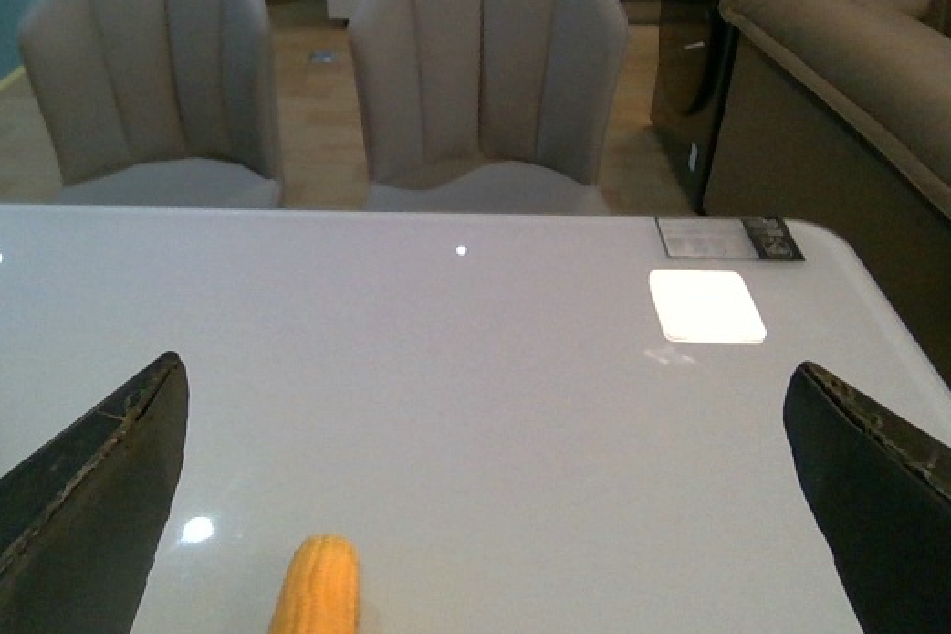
From fingertips to the corn at x=318, y=605, what's the distance (cm)? No need to be exact. Format: JSON
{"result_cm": 32}

